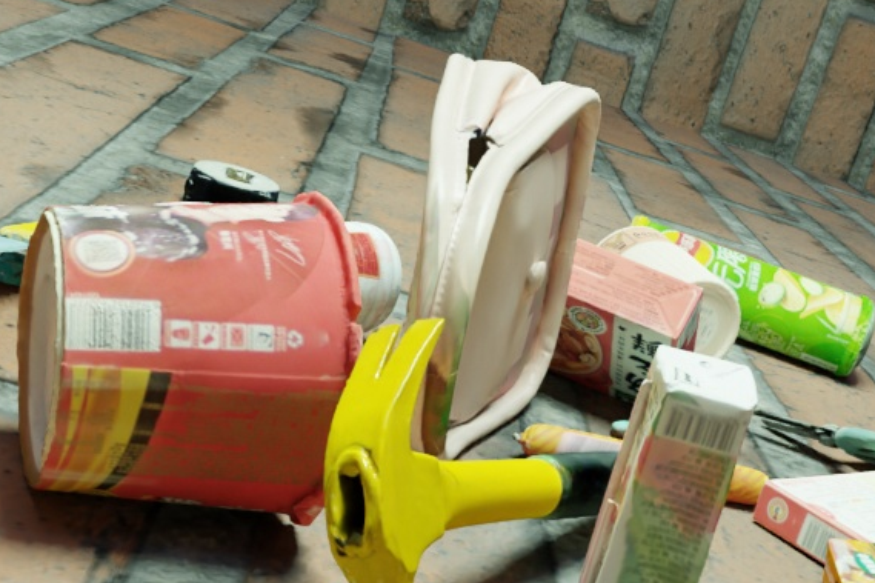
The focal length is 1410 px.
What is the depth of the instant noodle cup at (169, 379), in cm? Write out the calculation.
Opposite edges: (17, 353), (358, 353)
True size ≈ 13.6 cm
Size in pixels = 358 - 17 = 341 px
Distance from the camera = focal length × true size / size in pixels = 1410 × 13.6 / 341 = 56.2 cm
